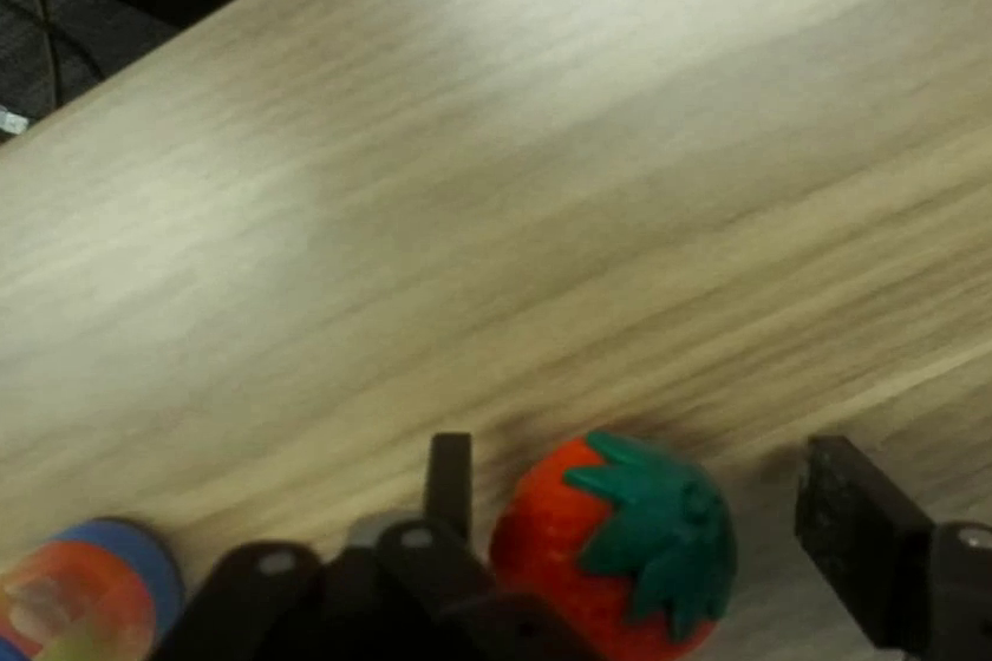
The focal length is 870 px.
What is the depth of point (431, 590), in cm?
10.9
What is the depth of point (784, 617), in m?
0.184
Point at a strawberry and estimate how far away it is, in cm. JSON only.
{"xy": [613, 552], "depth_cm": 14.8}
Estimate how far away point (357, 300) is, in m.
0.181
